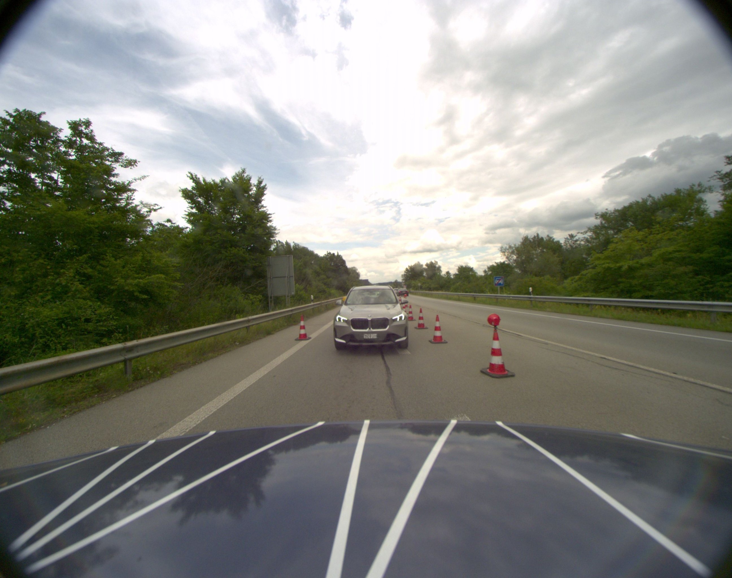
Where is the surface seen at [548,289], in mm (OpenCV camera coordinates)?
(15031, -188, 21341)

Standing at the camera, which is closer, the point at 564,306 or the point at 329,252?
the point at 564,306

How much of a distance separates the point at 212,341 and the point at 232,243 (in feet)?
30.8

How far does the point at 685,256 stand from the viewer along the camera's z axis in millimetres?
12920

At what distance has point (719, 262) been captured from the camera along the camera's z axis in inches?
487

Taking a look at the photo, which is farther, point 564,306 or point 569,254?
point 569,254

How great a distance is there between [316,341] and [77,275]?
19.9ft

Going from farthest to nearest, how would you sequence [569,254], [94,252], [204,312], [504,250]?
[569,254] → [504,250] → [204,312] → [94,252]

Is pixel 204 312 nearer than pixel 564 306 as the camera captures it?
Yes

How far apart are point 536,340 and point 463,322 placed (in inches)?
164

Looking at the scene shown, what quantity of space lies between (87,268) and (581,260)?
225ft

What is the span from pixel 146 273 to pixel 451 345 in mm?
9087

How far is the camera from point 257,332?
9651mm

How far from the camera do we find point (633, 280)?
14130 millimetres

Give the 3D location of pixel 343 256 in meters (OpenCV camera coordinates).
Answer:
(-4.79, -7.11, 51.65)

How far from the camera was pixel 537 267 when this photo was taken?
139ft

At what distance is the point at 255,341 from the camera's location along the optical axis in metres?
8.45

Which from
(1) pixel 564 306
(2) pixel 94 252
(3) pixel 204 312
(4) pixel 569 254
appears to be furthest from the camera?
(4) pixel 569 254

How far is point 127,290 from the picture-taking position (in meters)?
6.53

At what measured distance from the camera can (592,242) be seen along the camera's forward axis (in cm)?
5138

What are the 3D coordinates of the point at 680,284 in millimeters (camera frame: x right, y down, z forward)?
(14257, -335, 11716)

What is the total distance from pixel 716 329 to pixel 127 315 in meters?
17.0

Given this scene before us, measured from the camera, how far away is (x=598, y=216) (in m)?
65.9
